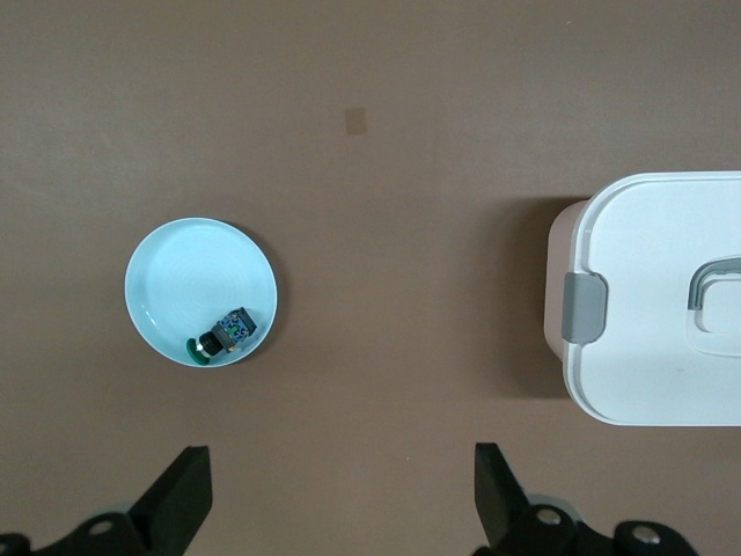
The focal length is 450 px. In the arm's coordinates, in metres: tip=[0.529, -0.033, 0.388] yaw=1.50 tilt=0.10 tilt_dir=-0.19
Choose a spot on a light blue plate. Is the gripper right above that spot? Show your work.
Light blue plate: pixel (197, 269)
Where the gripper would land: (369, 274)
Gap right in the image ≈ -0.212 m
Gap up in the image ≈ 0.011 m
Image right, in the arm's axes = (cos(yaw), sin(yaw)) = (cos(1.50), sin(1.50)) = (0.071, 0.997)
Image up, in the arm's axes = (-sin(yaw), cos(yaw)) = (-0.997, 0.071)
Move = gap right * image right + gap up * image up = -0.212 * (0.071, 0.997) + 0.011 * (-0.997, 0.071) = (-0.026, -0.211) m
Goal = tip + move = (0.529, -0.033) + (-0.026, -0.211) = (0.503, -0.244) m
Distance to move = sqrt((-0.026)^2 + (-0.211)^2) = 0.213 m
Lined up (within 0.02 m)? 0.213 >= 0.02, so no
